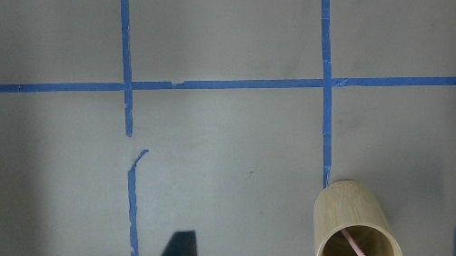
The forward distance from the fingertips along the gripper's axis to the bamboo cup at [345, 205] is 26.5 centimetres.
To bring the tool in line with the bamboo cup at [345, 205], nudge it right.
